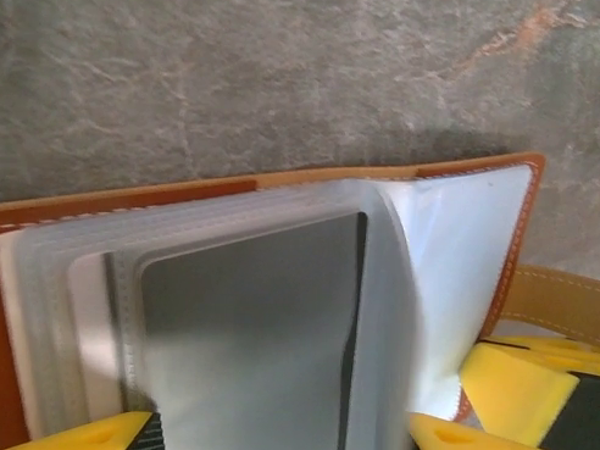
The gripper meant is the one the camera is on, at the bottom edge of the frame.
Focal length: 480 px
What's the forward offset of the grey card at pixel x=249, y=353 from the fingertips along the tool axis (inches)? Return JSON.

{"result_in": 0.7}

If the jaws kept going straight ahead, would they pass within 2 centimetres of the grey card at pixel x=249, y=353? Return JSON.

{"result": true}

